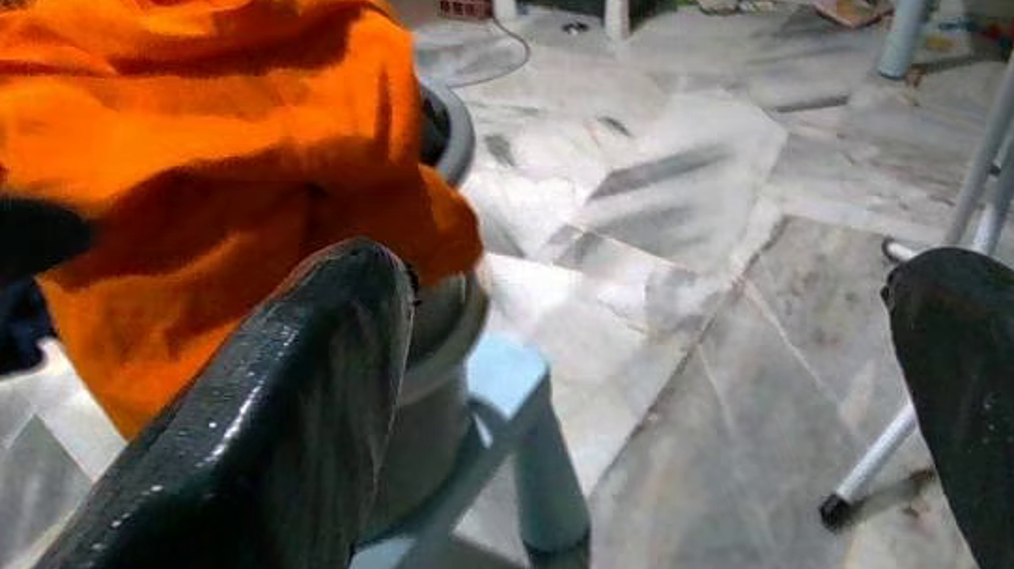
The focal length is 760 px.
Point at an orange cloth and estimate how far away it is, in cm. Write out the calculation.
Location: (221, 111)
Edges: (58, 201), (411, 58)
Span in the image = √((411 - 58)² + (201 - 58)²) = 381 px
True span ≈ 17.1 cm
Distance = focal length × true span / span in the image = 760 × 17.1 / 381 = 34.1 cm
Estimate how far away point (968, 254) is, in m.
0.10
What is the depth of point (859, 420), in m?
1.05
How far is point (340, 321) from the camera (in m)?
0.08
